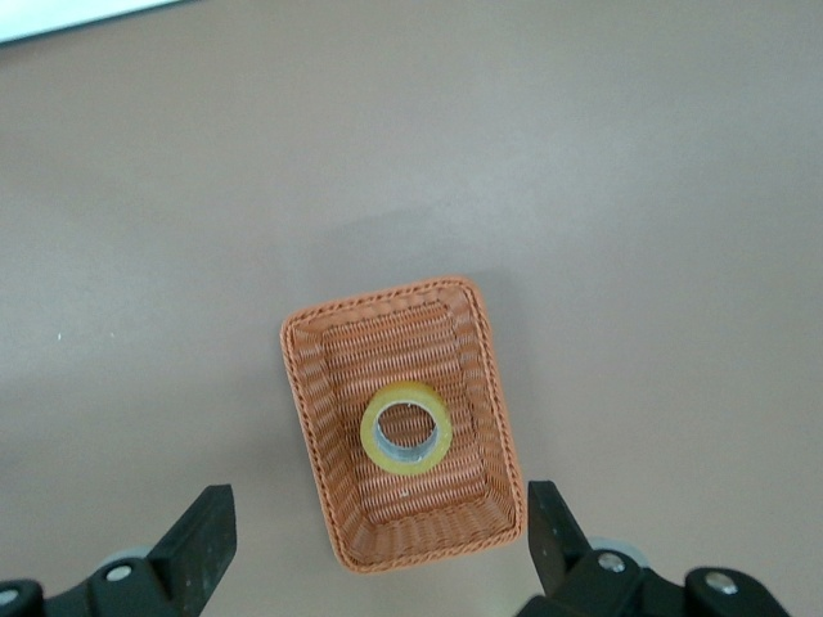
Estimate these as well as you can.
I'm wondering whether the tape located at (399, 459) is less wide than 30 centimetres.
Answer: yes
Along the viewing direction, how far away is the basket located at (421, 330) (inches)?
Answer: 25.5 inches
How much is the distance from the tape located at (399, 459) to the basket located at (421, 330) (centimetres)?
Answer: 16.6 centimetres
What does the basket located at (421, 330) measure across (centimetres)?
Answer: 24.3 centimetres
